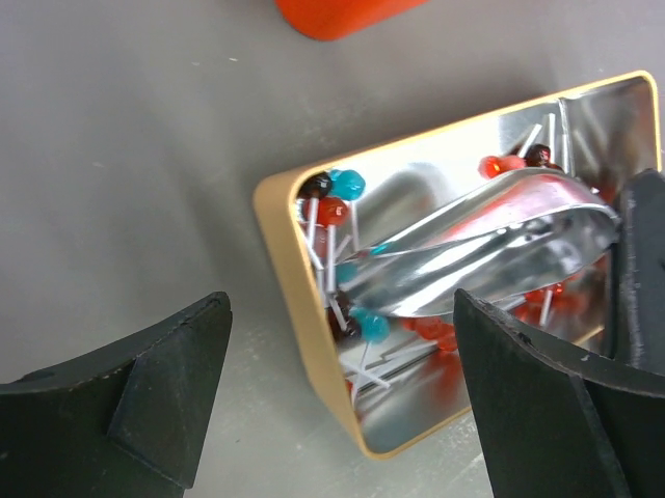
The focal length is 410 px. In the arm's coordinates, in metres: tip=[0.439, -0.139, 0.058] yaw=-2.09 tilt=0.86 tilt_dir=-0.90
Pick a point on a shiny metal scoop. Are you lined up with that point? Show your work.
Shiny metal scoop: pixel (521, 233)
Spot straight below the gripper: (309, 285)
Gap right in the image ≈ 0.068 m
Gap up in the image ≈ 0.024 m
Image right, in the arm's axes = (cos(yaw), sin(yaw)) = (cos(-2.09), sin(-2.09)) = (-0.496, -0.868)
Image up, in the arm's axes = (-sin(yaw), cos(yaw)) = (0.868, -0.496)
Move = gap right · image right + gap up · image up = 0.068 · (-0.496, -0.868) + 0.024 · (0.868, -0.496) = (-0.013, -0.071) m
New position = tip + move = (0.439, -0.139) + (-0.013, -0.071) = (0.426, -0.210) m
Distance to move = √((-0.013)² + (-0.071)²) = 0.072 m
Lined up (within 0.02 m)? 0.072 ≥ 0.02, so no
